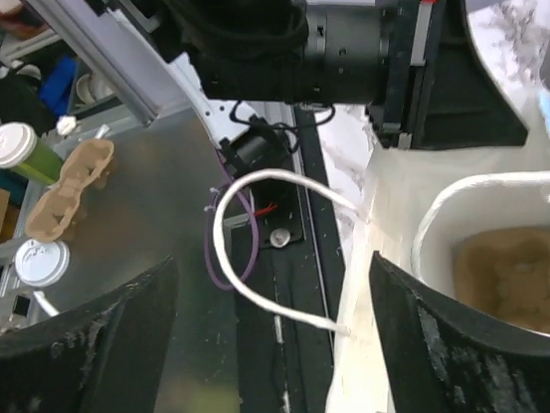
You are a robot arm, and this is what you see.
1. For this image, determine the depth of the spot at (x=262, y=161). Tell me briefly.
Around 502 millimeters.
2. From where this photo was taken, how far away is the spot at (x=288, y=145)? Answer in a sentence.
That's 520 millimeters.
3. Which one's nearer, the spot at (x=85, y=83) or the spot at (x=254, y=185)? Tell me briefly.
The spot at (x=254, y=185), it seems.
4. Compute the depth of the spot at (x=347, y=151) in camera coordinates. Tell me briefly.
Depth: 609 millimeters.
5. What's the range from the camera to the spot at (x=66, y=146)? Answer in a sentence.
The camera is 892 millimeters from the spot at (x=66, y=146).
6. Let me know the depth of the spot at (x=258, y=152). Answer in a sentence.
I'd estimate 496 millimeters.
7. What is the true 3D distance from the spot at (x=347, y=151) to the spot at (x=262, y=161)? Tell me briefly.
About 171 millimeters apart.
